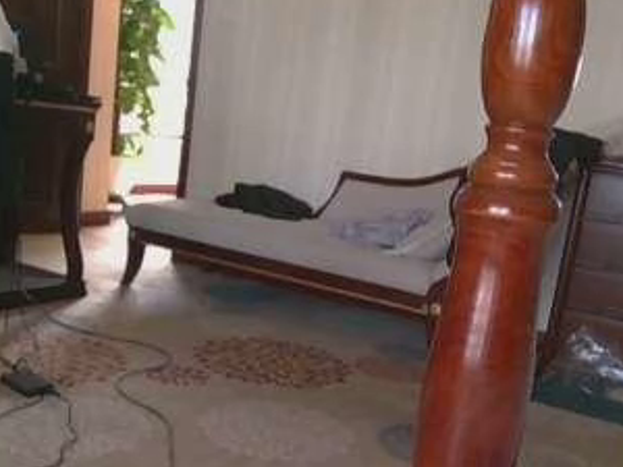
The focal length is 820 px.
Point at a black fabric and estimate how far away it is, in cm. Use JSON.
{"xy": [262, 200], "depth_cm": 396.3}
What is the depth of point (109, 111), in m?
5.126
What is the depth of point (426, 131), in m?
3.793
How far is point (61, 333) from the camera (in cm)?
291.1
